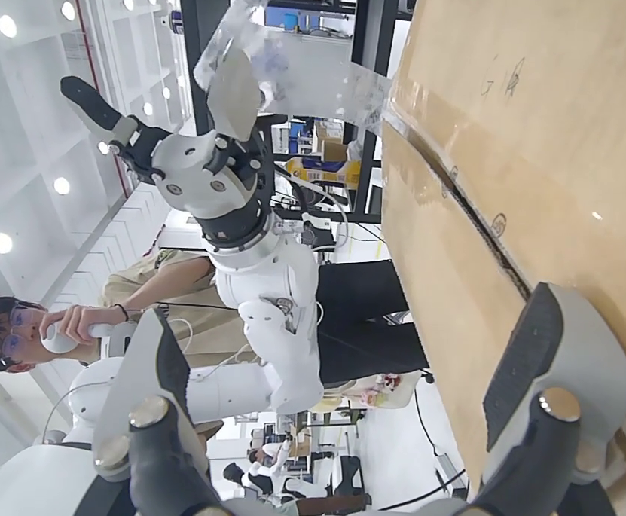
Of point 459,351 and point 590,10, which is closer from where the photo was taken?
point 590,10

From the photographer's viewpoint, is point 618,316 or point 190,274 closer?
point 618,316

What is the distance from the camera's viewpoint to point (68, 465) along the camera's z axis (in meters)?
0.418

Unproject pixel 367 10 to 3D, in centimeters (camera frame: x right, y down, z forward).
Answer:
(12.3, -56.6, 82.1)

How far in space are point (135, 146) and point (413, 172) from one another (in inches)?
8.59

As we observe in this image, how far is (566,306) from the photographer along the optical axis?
8.0 cm

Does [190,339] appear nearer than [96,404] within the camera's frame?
No

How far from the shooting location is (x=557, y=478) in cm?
5.8

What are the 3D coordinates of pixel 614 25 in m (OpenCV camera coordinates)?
(0.078, -0.062, 0.082)

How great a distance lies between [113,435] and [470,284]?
0.453ft

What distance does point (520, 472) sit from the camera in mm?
59

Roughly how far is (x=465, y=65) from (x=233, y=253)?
0.262 meters

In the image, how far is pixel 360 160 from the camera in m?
0.795

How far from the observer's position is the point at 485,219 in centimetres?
14.0

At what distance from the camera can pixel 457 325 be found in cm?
17.3

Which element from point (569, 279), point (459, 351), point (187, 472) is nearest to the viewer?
point (187, 472)

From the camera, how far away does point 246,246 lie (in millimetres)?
363

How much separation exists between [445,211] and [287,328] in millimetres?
294

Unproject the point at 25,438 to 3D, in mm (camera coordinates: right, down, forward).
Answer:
(-2269, 1429, 3055)

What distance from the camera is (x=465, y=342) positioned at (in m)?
0.163

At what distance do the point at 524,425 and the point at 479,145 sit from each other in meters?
0.121

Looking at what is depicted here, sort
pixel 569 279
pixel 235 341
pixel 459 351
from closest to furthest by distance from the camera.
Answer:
1. pixel 569 279
2. pixel 459 351
3. pixel 235 341
